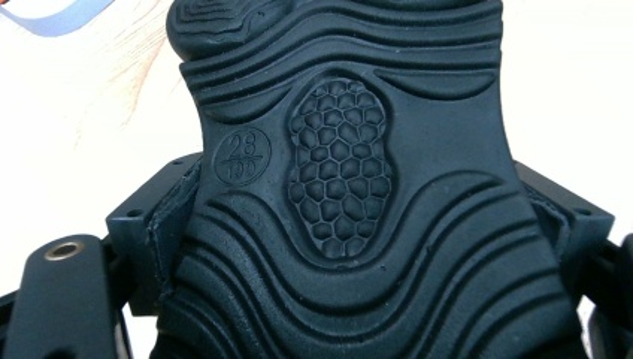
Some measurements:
closer to viewer pixel [81, 17] vs pixel [575, 174]	Pixel [575, 174].
viewer distance to pixel [153, 38]	16.8 centimetres.
3D distance between pixel [142, 148] and pixel [81, 17]	9.3 centimetres.
